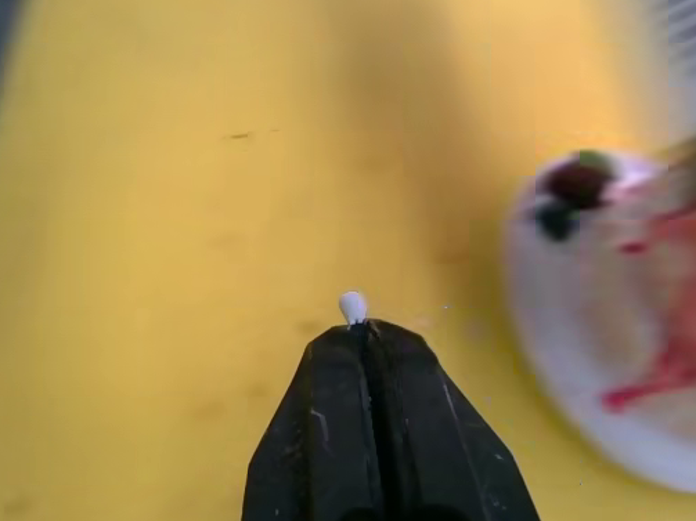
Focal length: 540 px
Range to the surface at (x=418, y=84)? Use cm. Digits only. -> 21.9
Is the surface at (x=685, y=328) nearer to the camera than the surface at (x=482, y=252), or the other way round? -> surface at (x=685, y=328)
How far back from the lens is the white plate at (x=591, y=419)? Use cm. Digits only. -> 16.8
Is the surface at (x=298, y=459) nearer the camera than the surface at (x=693, y=494), or is it the reverse? -> surface at (x=298, y=459)
Could you estimate how far the surface at (x=482, y=474) is from the camera? Use cm. Digits only. -> 6.2
How far from the camera would you say the surface at (x=671, y=303) is? Use cm. Digits only. -> 15.0
